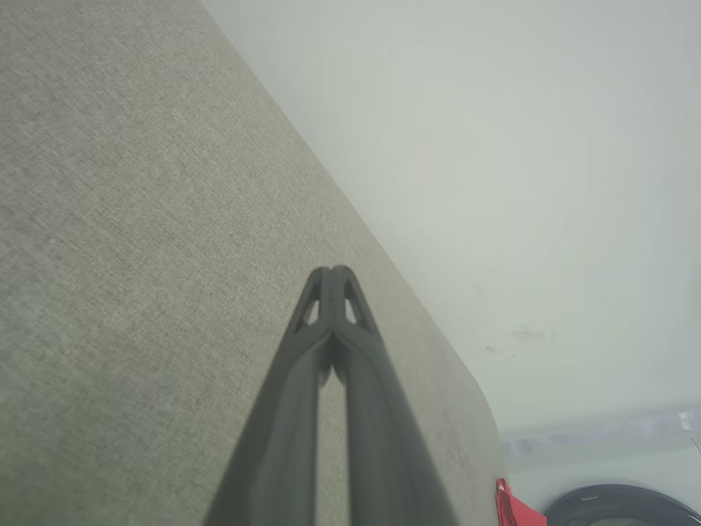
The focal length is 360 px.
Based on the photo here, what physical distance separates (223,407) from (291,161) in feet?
0.785

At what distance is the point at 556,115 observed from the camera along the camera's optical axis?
55.0 cm

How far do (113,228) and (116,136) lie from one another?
5.5 cm

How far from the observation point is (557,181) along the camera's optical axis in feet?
2.028

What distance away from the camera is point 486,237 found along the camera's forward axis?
702 millimetres

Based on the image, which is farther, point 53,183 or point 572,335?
point 572,335

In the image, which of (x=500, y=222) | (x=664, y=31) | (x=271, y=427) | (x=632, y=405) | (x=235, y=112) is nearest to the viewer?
(x=271, y=427)

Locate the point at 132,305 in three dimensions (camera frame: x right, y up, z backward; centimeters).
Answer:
(-9.9, -1.9, -16.1)

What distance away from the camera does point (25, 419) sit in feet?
0.389

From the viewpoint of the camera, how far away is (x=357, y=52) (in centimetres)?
50.9

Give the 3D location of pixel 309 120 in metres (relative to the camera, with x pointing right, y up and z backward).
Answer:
(-0.068, 0.235, -0.575)

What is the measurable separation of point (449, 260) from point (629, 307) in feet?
1.403

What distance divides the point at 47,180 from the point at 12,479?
0.372 ft

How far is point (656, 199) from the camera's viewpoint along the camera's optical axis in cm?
62.5

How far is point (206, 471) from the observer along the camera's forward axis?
16.7 cm

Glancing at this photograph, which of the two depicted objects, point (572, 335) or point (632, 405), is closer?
point (572, 335)

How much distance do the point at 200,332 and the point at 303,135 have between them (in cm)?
47.6

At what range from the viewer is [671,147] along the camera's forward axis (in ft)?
1.860

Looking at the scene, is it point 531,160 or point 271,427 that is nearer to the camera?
point 271,427

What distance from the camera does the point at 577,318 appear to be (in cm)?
82.2

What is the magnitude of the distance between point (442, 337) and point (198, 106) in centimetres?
46.4

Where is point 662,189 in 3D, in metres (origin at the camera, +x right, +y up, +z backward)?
(0.546, 0.128, -0.612)

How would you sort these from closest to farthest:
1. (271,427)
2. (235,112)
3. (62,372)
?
(271,427)
(62,372)
(235,112)
